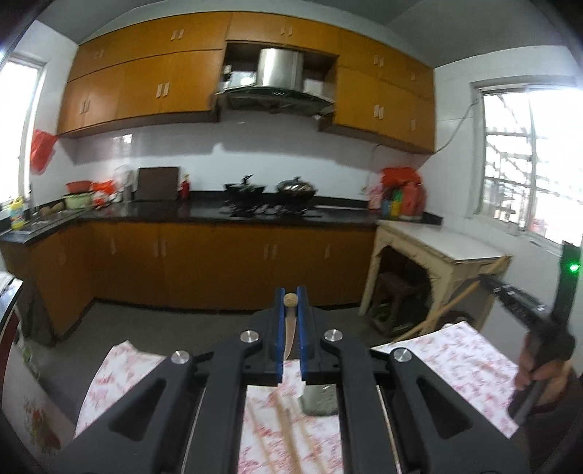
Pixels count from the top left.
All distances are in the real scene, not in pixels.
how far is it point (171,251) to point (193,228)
23.4 centimetres

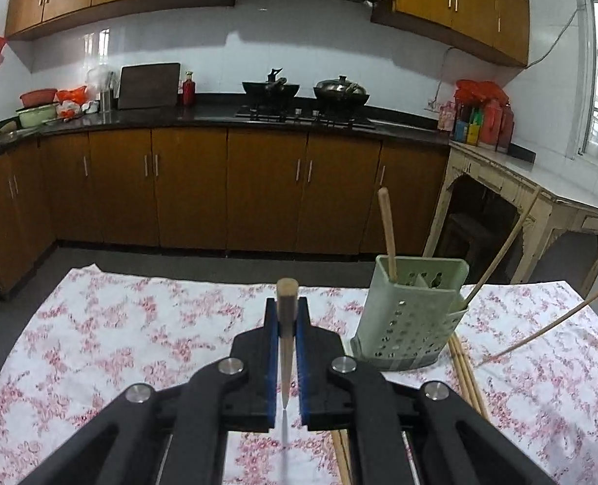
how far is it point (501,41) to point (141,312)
231.8 centimetres

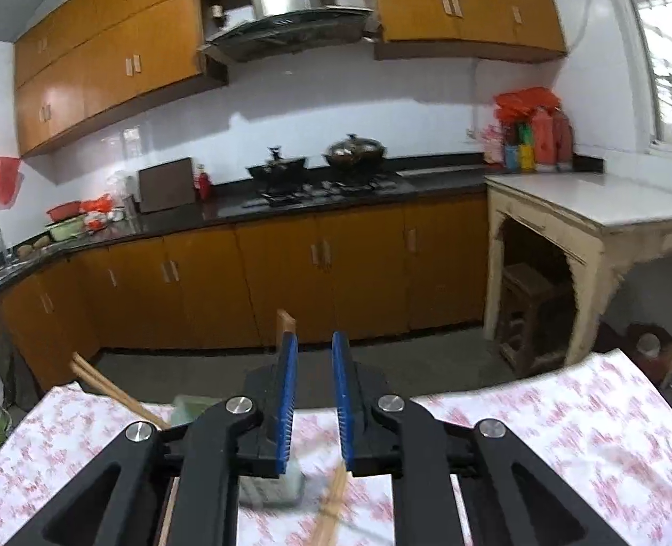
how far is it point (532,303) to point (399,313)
69.1 centimetres

